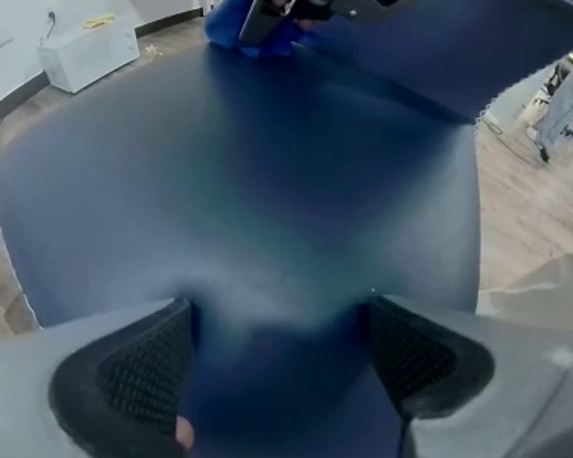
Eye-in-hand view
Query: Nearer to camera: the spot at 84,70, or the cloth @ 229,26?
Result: cloth @ 229,26
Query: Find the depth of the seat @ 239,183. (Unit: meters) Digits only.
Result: 0.134
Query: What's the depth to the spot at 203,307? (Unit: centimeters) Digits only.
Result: 10.2
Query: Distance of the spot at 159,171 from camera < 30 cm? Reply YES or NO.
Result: YES
